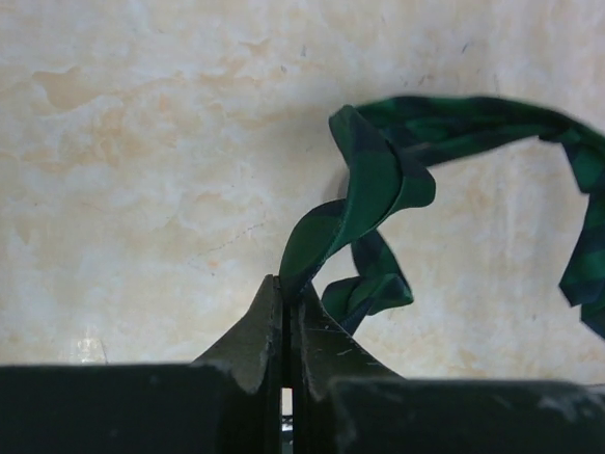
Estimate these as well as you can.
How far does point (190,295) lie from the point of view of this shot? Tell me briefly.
From where the picture was taken, point (190,295) is about 34.4 centimetres away.
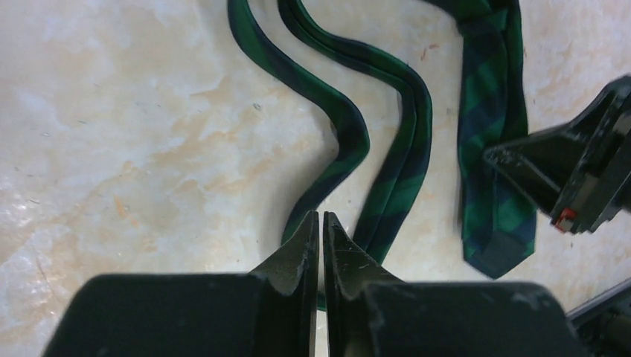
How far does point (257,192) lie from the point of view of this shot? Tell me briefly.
From where the picture was taken, point (257,192) is about 22.3 centimetres away.
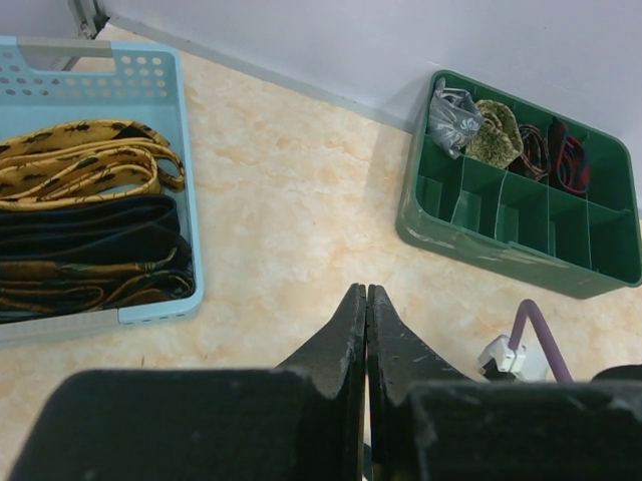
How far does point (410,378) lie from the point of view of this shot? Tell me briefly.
From where the picture was taken, point (410,378) is about 7.5 centimetres away.
